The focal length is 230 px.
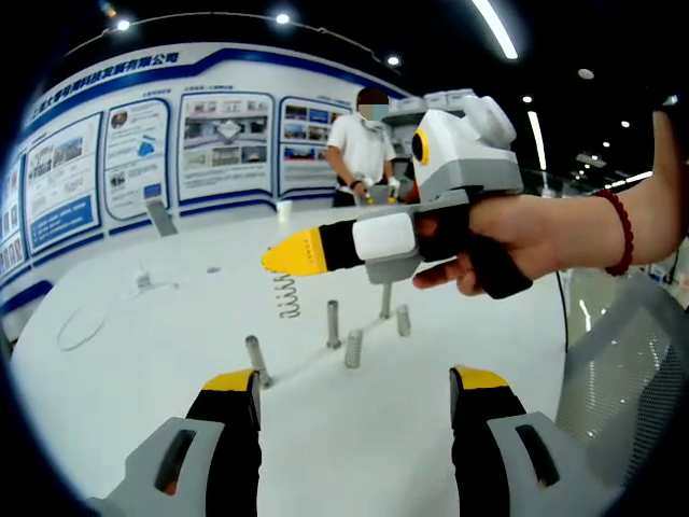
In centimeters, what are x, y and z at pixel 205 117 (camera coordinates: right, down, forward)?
(-131.6, -132.4, 143.3)

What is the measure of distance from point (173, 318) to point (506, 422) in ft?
1.29

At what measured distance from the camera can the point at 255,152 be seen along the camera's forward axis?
1909 millimetres

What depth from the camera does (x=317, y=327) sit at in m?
0.28

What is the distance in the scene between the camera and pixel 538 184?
378.0 centimetres

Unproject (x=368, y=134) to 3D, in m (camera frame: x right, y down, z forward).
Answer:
(0.128, -0.918, 1.422)

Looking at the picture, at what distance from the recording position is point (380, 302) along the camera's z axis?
34.8cm

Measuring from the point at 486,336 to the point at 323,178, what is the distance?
2.58m

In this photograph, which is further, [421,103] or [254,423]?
[421,103]

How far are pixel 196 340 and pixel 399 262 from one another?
267 millimetres

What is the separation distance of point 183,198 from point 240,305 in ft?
6.39

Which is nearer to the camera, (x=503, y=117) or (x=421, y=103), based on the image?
(x=503, y=117)

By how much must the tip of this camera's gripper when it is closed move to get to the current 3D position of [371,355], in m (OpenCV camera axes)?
(0.020, 0.043, 0.122)

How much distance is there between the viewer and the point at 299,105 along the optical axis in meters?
2.00

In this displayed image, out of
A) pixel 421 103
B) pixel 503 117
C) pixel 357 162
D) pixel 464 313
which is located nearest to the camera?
pixel 503 117

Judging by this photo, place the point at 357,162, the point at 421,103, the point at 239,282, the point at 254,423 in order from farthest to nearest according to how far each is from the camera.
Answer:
1. the point at 421,103
2. the point at 357,162
3. the point at 239,282
4. the point at 254,423

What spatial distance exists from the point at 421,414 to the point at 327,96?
9.592 ft

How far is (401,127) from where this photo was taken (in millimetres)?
2737

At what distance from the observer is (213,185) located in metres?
1.75

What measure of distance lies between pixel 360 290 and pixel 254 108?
2262mm

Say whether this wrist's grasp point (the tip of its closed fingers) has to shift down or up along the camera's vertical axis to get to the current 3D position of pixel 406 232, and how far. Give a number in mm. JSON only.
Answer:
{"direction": "up", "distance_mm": 74}

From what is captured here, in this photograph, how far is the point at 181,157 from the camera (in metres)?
1.44

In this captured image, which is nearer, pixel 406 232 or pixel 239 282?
pixel 406 232

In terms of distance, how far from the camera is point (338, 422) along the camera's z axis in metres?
0.16

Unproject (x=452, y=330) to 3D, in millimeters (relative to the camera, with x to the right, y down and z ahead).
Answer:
(137, 88, 276)

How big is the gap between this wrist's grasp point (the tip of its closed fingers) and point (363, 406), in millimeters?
89

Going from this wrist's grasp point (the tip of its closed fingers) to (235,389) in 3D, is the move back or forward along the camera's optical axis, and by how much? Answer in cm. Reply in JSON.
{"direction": "back", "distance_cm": 3.4}
